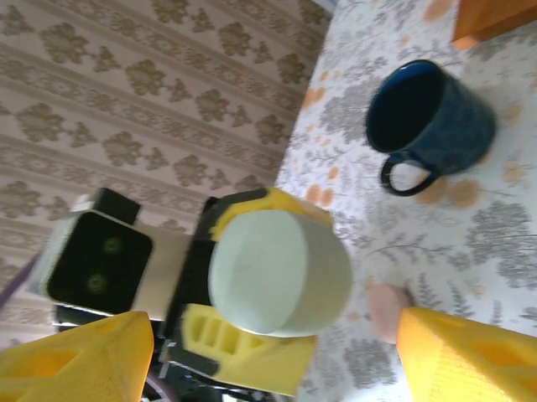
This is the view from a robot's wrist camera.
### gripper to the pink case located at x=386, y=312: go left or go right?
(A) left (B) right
(B) right

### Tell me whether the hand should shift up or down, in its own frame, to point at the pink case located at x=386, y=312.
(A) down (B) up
(A) down

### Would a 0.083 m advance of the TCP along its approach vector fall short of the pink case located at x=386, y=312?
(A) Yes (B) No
(A) Yes

